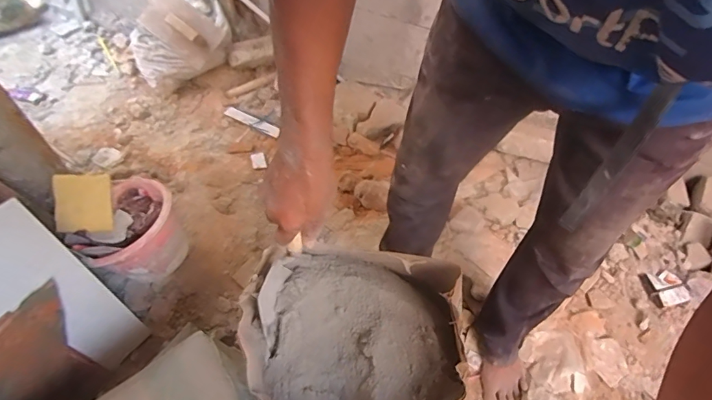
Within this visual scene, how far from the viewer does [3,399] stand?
0.749 meters

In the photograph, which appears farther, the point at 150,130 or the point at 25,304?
the point at 150,130

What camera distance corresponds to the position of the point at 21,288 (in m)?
0.765

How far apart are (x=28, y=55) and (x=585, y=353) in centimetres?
210.5

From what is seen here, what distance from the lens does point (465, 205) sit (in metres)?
1.224

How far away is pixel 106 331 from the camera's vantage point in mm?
882

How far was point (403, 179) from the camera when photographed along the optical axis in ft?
2.417

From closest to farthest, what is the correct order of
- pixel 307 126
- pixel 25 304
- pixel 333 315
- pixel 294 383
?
pixel 307 126, pixel 294 383, pixel 333 315, pixel 25 304

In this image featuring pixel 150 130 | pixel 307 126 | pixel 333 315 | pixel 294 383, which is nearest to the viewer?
pixel 307 126

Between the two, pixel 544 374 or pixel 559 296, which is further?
pixel 544 374

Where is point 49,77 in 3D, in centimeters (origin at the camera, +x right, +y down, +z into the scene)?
(-110.8, -44.2, 162.7)

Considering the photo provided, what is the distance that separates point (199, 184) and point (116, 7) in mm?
905

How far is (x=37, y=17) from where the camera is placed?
1771 millimetres

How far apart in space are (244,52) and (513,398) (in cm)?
135.0

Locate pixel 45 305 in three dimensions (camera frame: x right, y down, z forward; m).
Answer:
(-0.544, 0.187, 0.776)

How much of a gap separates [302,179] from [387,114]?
1079 millimetres

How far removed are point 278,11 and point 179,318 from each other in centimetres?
80.3

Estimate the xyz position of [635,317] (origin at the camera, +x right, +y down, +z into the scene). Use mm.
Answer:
(703, 295, 1017)

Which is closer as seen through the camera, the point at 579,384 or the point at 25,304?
the point at 25,304

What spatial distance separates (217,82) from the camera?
155.4 cm

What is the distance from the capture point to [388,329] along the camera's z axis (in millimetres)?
544

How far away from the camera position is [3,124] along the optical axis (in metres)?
0.926

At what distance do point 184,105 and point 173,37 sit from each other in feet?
0.729
